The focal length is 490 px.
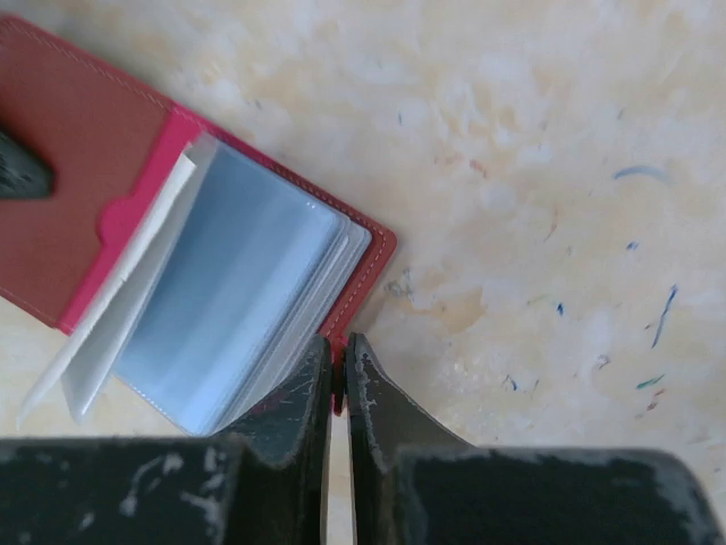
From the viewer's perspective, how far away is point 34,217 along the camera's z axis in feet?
0.607

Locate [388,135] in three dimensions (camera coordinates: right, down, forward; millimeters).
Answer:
(10, -52, 189)

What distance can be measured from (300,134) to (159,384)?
0.361ft

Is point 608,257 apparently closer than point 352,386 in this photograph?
No

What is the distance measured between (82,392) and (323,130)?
0.126m

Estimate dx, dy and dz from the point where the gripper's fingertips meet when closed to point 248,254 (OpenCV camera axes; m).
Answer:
(-0.035, -0.028, 0.029)

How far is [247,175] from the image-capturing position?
6.97 inches

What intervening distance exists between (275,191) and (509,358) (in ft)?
0.357

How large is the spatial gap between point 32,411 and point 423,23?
222mm

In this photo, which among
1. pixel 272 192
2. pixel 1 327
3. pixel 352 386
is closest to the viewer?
pixel 352 386

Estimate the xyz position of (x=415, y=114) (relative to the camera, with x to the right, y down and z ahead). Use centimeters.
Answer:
(2.0, -6.0, 18.8)

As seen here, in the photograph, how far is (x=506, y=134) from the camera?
18.7 cm

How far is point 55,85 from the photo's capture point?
0.176 m

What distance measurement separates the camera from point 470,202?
188mm

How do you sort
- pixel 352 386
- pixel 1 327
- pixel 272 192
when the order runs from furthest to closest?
pixel 1 327
pixel 272 192
pixel 352 386

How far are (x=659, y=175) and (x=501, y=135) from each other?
6.1 cm

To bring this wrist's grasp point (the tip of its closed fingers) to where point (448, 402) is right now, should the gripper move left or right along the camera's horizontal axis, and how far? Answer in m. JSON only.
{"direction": "right", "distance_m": 0.040}

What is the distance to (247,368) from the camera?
0.592ft

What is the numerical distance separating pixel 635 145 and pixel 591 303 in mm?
61

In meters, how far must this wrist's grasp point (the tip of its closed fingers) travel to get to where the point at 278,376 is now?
0.052

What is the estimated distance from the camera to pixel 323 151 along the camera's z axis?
0.624ft

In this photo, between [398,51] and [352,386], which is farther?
[398,51]

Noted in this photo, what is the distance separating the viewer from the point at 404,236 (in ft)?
0.623

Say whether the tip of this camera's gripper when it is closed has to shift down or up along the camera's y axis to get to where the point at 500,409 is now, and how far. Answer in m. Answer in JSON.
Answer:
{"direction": "down", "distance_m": 0.032}

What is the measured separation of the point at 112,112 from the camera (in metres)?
0.180

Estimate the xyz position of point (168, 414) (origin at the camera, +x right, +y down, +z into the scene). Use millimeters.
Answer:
(-75, 55, 186)
